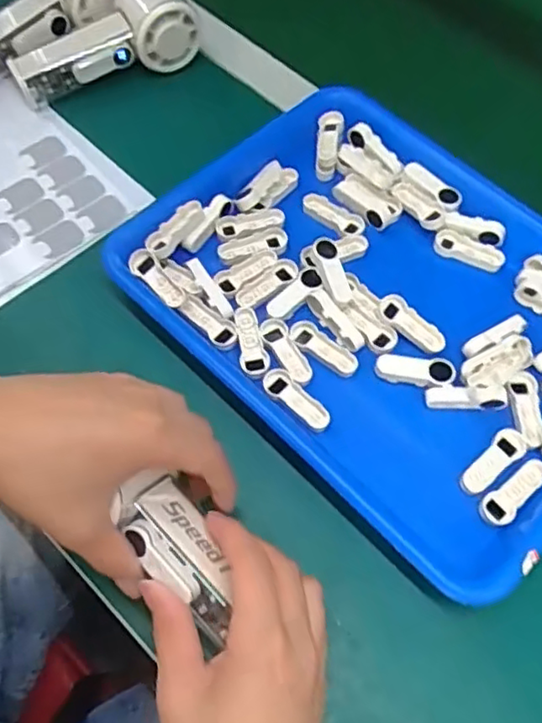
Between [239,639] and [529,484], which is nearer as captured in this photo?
[239,639]

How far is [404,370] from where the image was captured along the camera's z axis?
41.6 cm

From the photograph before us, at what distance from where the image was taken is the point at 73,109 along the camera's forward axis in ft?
1.78

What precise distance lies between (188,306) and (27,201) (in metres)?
0.16

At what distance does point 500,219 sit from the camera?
0.46 m

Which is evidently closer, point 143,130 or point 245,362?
point 245,362

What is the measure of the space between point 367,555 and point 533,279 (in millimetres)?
225

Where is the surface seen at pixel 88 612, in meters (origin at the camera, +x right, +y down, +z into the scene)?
(-0.192, 0.264, 0.666)

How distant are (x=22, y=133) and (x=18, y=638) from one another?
41.4 cm

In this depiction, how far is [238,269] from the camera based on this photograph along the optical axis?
45.2 cm

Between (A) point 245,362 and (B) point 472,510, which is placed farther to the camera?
(A) point 245,362

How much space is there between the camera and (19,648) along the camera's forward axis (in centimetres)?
52.5

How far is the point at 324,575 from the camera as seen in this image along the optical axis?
375 mm

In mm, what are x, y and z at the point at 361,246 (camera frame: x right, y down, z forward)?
(66, -83, 461)

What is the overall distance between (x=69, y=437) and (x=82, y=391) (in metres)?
0.03

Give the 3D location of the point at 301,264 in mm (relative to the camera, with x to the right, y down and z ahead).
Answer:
(22, -70, 458)

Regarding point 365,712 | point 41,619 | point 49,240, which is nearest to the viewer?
point 365,712

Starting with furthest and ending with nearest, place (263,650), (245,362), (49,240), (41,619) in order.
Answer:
(41,619) > (49,240) > (245,362) > (263,650)

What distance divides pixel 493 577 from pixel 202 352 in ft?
0.71

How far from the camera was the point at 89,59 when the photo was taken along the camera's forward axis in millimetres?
517

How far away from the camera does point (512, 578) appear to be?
0.34 m

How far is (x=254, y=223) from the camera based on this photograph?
1.546ft

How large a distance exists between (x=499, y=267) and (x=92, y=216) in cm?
30.2
